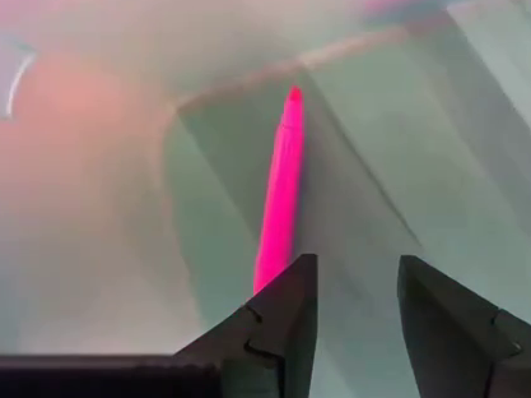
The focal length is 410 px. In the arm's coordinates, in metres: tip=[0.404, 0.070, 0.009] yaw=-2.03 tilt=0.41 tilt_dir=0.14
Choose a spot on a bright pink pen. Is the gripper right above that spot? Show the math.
Bright pink pen: pixel (280, 194)
Where the gripper would land: (373, 266)
Error right in the image ≈ -0.026 m
Error up in the image ≈ 0.022 m
Image right, in the arm's axes = (cos(yaw), sin(yaw)) = (cos(-2.03), sin(-2.03)) = (-0.443, -0.896)
Image up, in the arm's axes = (-sin(yaw), cos(yaw)) = (0.896, -0.443)
Move = error right × image right + error up × image up = -0.026 × (-0.443, -0.896) + 0.022 × (0.896, -0.443) = (0.031, 0.014) m
Target = tip + move = (0.404, 0.070) + (0.031, 0.014) = (0.435, 0.084) m
Distance to move = √(0.031² + 0.014²) = 0.034 m
Lined up (within 0.02 m)? 0.034 ≥ 0.02, so no
